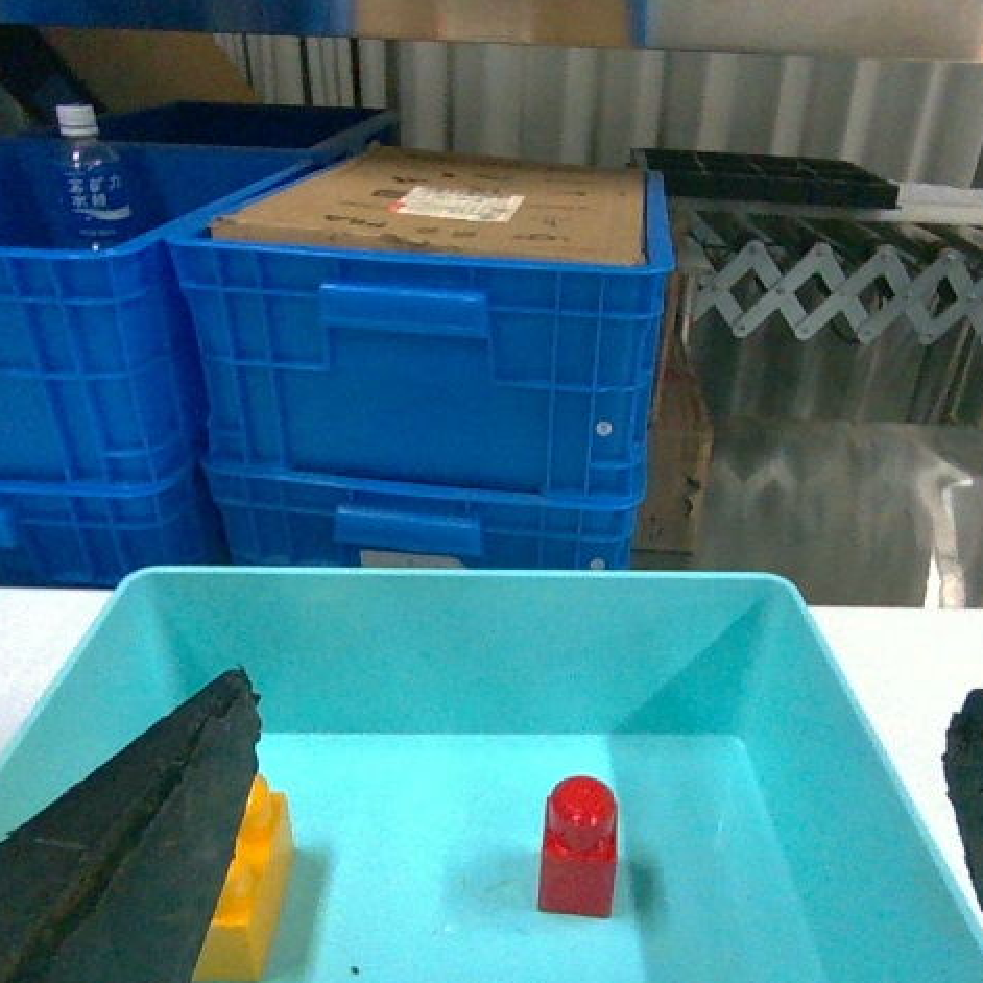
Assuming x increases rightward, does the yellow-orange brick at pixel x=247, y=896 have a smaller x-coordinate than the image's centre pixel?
Yes.
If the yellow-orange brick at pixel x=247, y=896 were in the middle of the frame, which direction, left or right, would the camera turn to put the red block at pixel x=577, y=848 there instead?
Right.
